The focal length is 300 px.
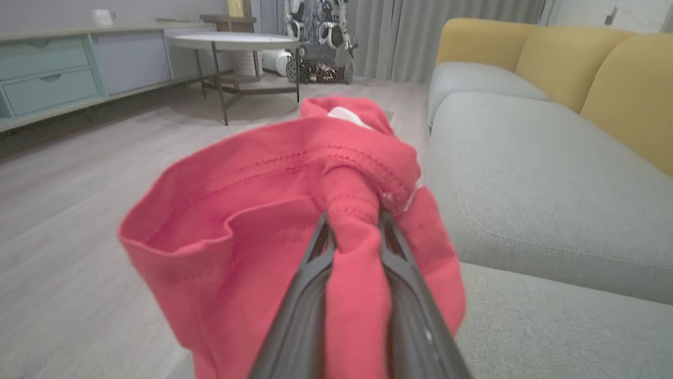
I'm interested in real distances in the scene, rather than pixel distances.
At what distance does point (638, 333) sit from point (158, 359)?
77.7 cm

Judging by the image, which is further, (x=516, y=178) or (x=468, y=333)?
(x=516, y=178)

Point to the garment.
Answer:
[241,221]

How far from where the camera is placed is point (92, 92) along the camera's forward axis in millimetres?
1622

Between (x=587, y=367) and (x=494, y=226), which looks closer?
(x=587, y=367)

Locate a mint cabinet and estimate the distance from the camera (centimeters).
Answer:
[42, 70], 138.1 centimeters

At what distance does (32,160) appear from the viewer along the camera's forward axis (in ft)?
4.453

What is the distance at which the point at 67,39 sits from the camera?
1452 millimetres

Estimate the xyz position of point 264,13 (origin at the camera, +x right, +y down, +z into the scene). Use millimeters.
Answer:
(-857, -2105, 3569)

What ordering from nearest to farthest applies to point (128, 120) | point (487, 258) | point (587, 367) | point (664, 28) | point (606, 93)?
1. point (587, 367)
2. point (487, 258)
3. point (606, 93)
4. point (664, 28)
5. point (128, 120)

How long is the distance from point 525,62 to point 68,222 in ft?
8.745

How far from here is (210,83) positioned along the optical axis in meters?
2.438

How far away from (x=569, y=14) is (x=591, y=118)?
164.2 cm

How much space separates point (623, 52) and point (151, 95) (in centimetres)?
286.2

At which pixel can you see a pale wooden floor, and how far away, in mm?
[59, 233], 934 mm

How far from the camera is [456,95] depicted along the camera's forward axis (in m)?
1.269

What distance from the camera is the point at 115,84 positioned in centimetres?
174.0

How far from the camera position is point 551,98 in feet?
4.875

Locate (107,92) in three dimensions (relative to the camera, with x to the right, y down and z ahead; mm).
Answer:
(-1284, -543, 1701)

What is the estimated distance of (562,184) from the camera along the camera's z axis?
535mm

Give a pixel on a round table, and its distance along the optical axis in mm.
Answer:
[234,43], 1678 mm
